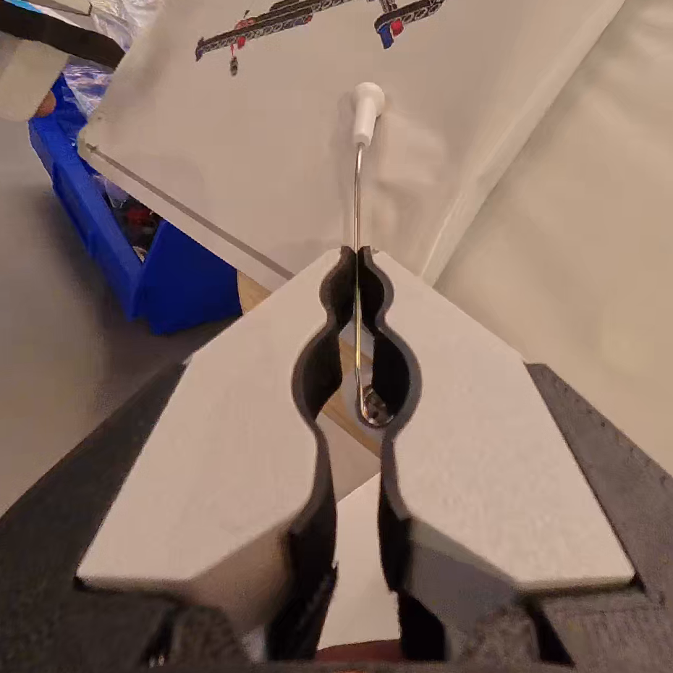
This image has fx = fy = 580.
What is the range offset of the surface at <373, 278> behind the surface at <404, 535>? Use millimetres.
roughly 47 mm

The surface at <98, 369> is how far from the camera? Use millimetres.
roughly 349 mm

What's the z-distance of the surface at <271, 17> from the camera? Use millimetres.
roughly 209 mm

How far from the camera would you say the surface at <33, 357> is? Use millimetres.
roughly 345 mm

Where along the depth axis is the surface at <276, 601>, counting from the camera? Use millimetres.
roughly 74 mm

How far back from the lens is the surface at <596, 493>? Use millimetres.
roughly 73 mm

Please determine how far apart the surface at <276, 601> and the surface at <33, 357> are. Use millimetres.
roughly 319 mm

